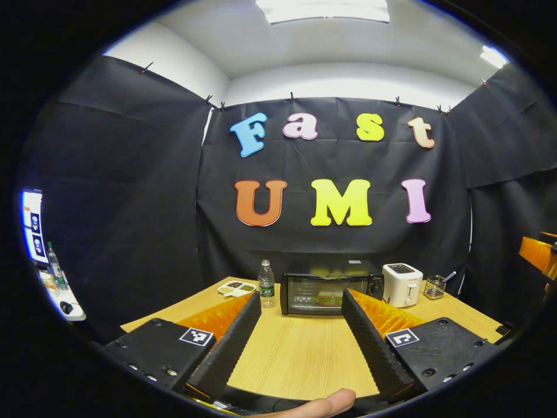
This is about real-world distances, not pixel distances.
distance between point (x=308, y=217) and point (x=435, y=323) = 935 millimeters
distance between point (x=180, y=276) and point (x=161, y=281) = 135 millimeters
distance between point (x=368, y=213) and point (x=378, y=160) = 371 millimeters
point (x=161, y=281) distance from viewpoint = 775 millimeters
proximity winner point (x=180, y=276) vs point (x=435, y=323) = Point (x=435, y=323)
